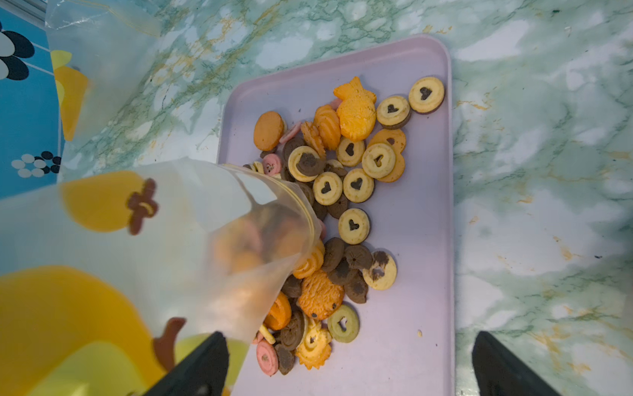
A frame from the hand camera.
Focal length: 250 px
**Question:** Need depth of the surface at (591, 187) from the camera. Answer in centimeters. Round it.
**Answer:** 16

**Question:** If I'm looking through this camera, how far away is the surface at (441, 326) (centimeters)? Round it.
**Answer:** 19

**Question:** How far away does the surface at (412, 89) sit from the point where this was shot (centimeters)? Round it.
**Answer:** 22

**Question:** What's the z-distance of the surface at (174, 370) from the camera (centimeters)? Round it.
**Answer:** 8

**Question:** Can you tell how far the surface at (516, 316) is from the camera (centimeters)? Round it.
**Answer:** 17

